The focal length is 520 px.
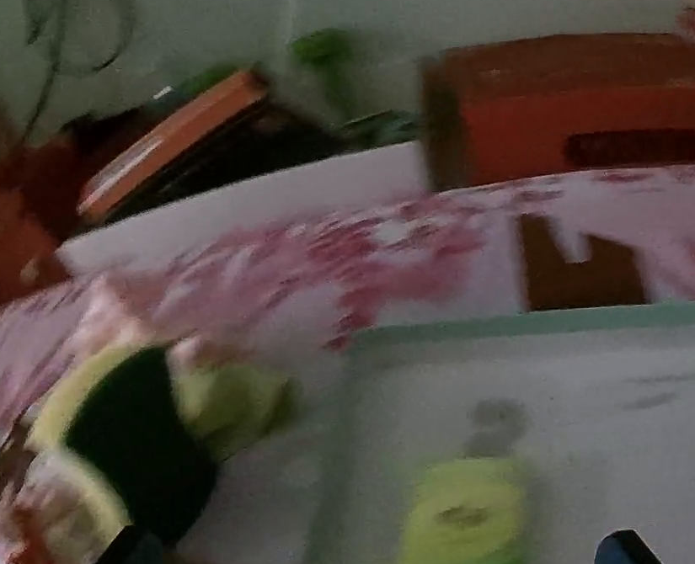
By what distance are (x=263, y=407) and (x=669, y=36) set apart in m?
0.689

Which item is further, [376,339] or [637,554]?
[376,339]

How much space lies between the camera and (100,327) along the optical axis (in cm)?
27.5

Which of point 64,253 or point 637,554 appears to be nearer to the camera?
point 637,554

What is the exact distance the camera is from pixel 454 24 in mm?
632

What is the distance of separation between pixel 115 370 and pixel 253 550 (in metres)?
0.108

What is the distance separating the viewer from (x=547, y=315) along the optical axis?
0.247 metres

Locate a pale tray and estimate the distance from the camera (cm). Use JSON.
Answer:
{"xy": [618, 325], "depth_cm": 23.8}

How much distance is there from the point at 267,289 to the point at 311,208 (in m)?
0.114

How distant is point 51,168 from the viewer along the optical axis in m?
0.549

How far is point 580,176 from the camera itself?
0.387 metres

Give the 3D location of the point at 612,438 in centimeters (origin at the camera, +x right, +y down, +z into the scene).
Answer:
(12.2, 6.8, 20.9)

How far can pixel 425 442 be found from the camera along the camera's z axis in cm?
24.1

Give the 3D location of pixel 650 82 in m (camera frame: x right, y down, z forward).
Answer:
(0.288, -0.210, 0.422)

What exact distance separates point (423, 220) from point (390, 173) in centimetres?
7.1

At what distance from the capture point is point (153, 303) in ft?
1.390

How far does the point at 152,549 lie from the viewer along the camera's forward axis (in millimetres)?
91

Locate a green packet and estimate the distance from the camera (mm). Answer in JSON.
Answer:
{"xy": [467, 535], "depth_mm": 173}

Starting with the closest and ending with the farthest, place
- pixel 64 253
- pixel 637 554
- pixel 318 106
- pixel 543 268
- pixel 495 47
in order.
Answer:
1. pixel 637 554
2. pixel 543 268
3. pixel 64 253
4. pixel 495 47
5. pixel 318 106
